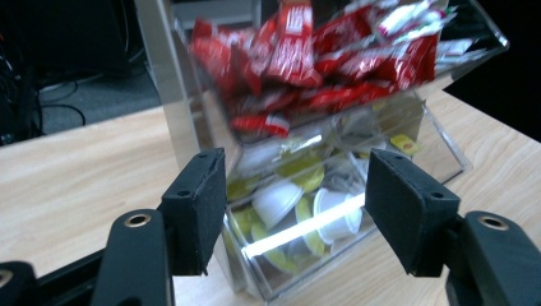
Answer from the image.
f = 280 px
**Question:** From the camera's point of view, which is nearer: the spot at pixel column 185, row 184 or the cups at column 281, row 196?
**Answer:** The spot at pixel column 185, row 184.

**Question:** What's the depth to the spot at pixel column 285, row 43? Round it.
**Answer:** Approximately 0.13 m.

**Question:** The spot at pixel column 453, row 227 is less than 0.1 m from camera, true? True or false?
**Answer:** True.

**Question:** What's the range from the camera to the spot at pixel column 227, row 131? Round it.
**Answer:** Approximately 0.13 m.

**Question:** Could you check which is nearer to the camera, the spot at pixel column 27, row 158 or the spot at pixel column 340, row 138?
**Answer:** The spot at pixel column 340, row 138.

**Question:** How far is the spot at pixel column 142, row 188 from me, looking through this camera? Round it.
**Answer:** Approximately 0.35 m.

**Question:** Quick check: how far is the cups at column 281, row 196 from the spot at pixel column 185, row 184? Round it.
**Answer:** Approximately 0.17 m.

